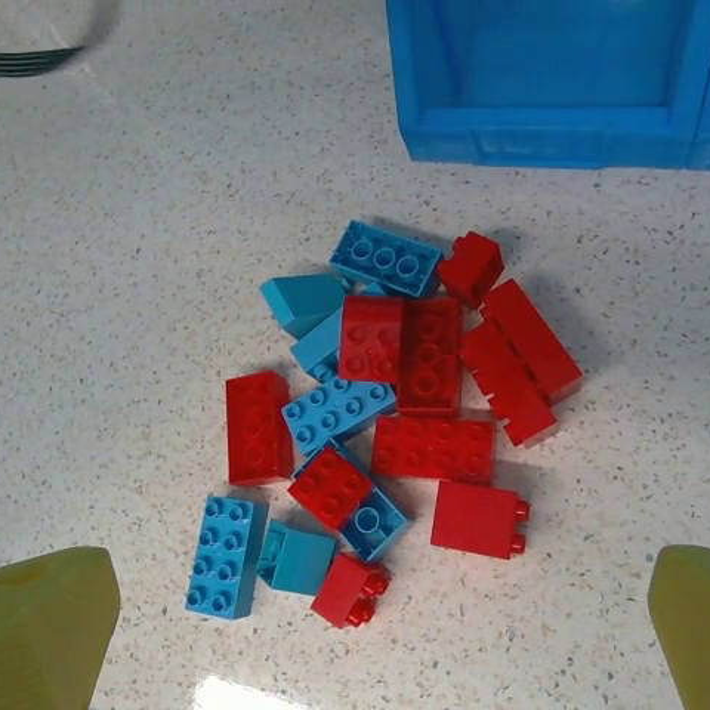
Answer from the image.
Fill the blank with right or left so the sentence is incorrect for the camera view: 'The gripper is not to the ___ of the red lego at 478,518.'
left

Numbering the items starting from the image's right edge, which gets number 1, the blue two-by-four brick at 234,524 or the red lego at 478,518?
the red lego

